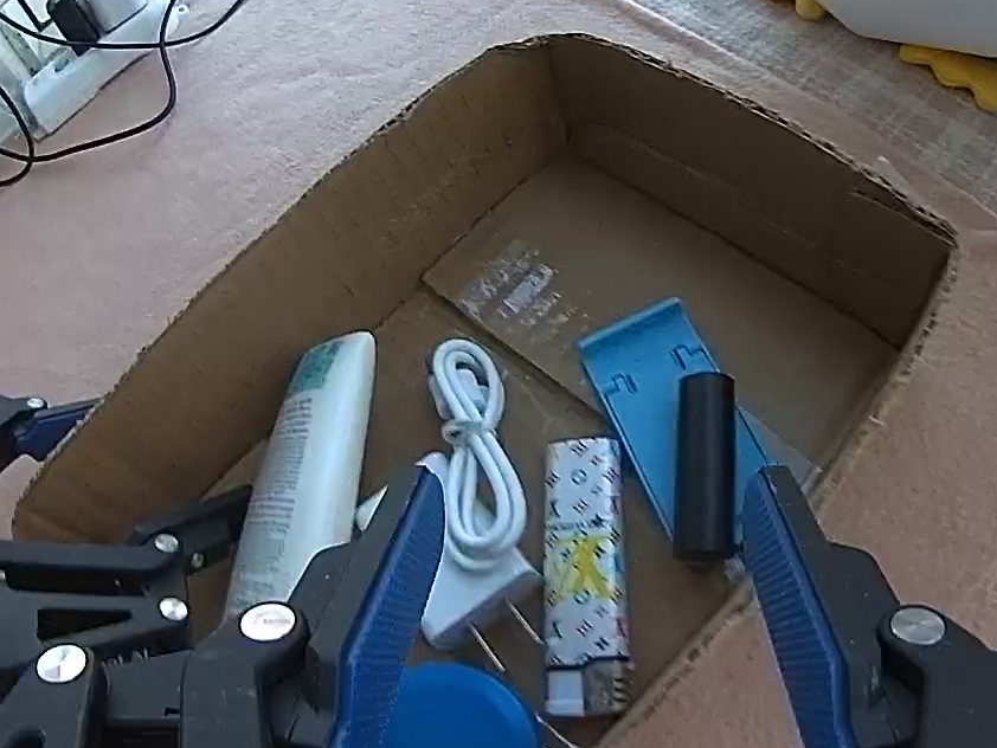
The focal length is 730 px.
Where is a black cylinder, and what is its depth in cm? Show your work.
Position in the image: (703, 463)
Edge pixels: (702, 567), (706, 371)
Span in pixels = √((706 − 702)² + (567 − 371)²) = 196 px
Actual span ≈ 5.5 cm
Distance = focal length × actual span ÷ span in pixels = 730 × 5.5 ÷ 196 = 20.5 cm
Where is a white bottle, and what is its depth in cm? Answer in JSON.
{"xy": [310, 457], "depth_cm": 19.3}
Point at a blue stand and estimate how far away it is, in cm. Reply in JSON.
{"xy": [642, 410], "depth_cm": 21.7}
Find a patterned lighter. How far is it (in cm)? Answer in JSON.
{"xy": [585, 569], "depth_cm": 19.2}
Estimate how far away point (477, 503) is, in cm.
18.9
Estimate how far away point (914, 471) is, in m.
0.206
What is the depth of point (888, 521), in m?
0.199
